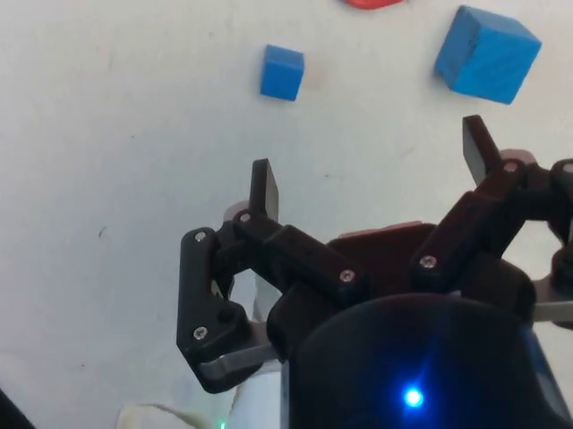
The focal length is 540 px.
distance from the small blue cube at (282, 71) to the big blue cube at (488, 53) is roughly 6 inches
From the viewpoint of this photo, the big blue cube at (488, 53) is 15 inches away.
